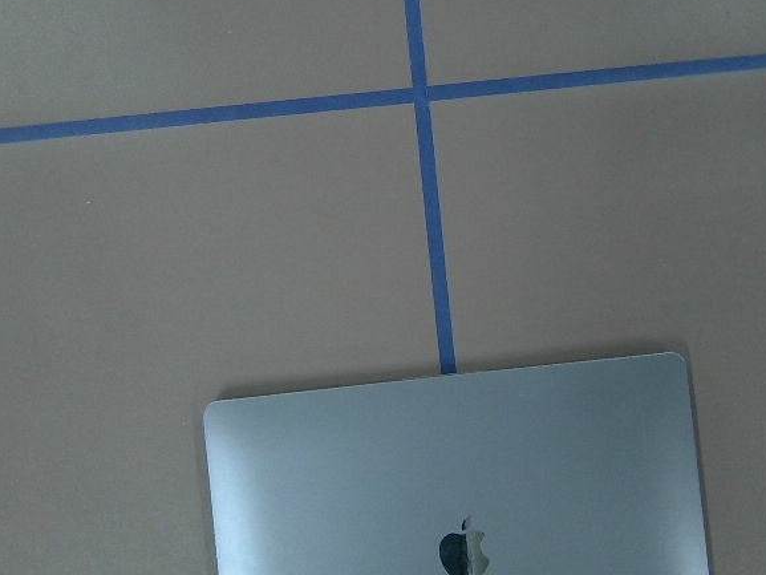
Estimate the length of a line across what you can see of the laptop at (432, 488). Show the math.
Physical span ≈ 30.1 cm
Endpoints: (212, 510), (697, 462)
Span in pixels = √((697 − 212)² + (510 − 462)²) = 487 px
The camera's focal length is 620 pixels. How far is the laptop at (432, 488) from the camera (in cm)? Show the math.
Distance from the camera = focal length × physical span ÷ span in pixels = 620 × 30.1 ÷ 487 = 38.3 cm
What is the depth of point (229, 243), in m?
0.39
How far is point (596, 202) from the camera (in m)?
0.39
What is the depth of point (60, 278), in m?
0.39
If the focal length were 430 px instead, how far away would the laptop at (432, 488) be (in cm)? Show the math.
Distance from the camera = focal length × physical span ÷ span in pixels = 430 × 30.1 ÷ 487 = 26.6 cm
